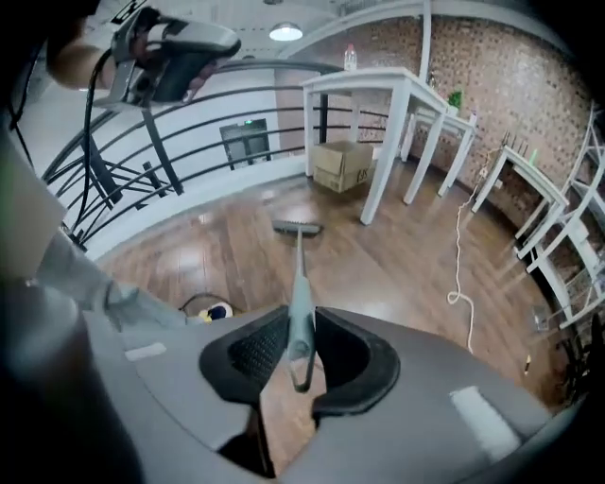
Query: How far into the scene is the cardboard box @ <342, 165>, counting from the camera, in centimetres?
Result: 86.3 cm.
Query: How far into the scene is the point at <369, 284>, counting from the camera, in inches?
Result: 22.5 in.
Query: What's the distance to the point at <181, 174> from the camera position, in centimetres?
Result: 90.7 cm.
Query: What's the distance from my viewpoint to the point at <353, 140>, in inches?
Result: 45.7 in.
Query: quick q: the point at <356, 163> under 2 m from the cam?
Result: Yes.
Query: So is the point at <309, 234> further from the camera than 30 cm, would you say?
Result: Yes.
